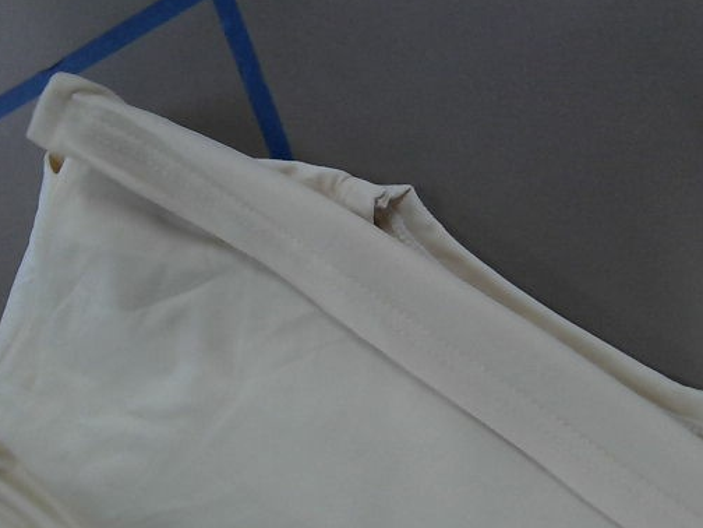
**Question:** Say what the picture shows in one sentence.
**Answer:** The picture shows a close view of off-white cloth with a stitched band along its edge, lying on a gray surface marked with blue tape.

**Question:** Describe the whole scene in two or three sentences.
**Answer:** A cream-colored piece of fabric, possibly a garment, lies on a plain gray surface. A long, wide folded band with faint stitching runs diagonally along its upper edge, and the cloth below it is lightly wrinkled. Strips of blue tape are stuck to the surface near the top left.

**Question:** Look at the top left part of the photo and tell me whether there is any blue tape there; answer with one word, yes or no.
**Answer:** Yes

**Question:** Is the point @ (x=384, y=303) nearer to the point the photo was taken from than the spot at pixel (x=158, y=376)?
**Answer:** Yes.

